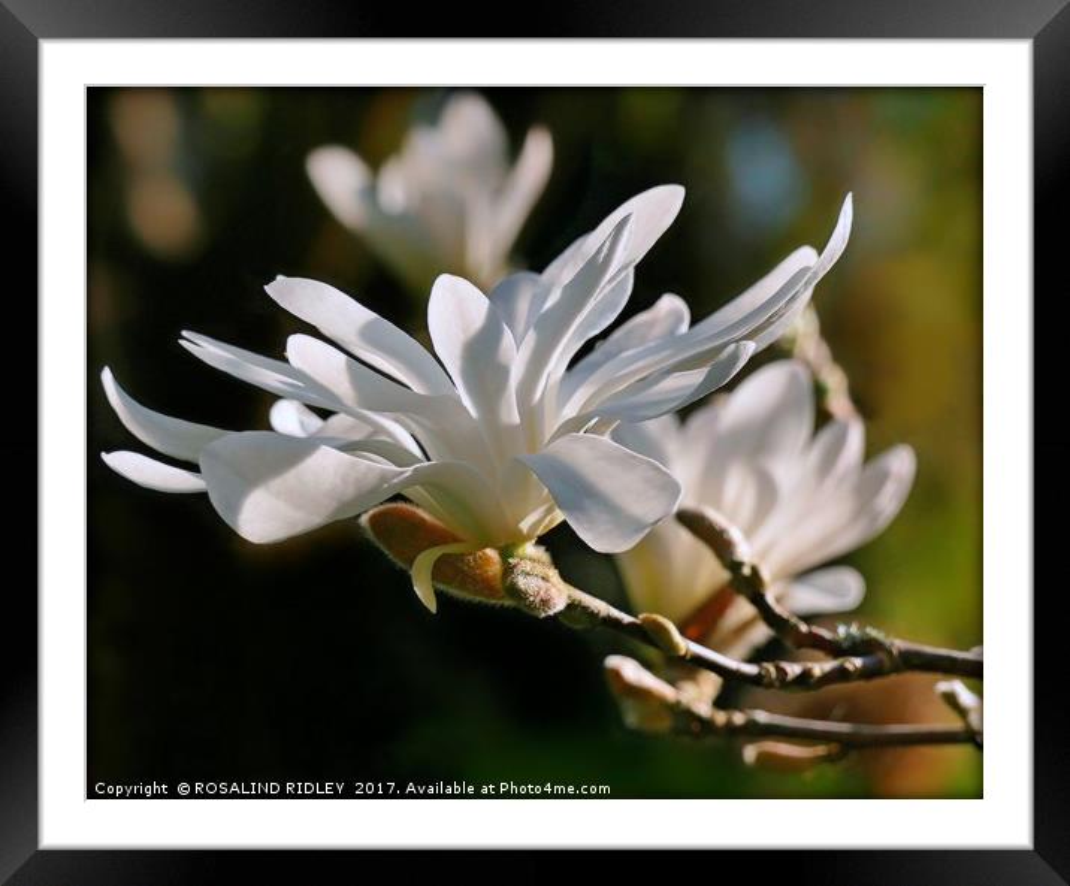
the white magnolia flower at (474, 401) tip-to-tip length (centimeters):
9.4
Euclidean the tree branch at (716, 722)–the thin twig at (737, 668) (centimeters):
4.0
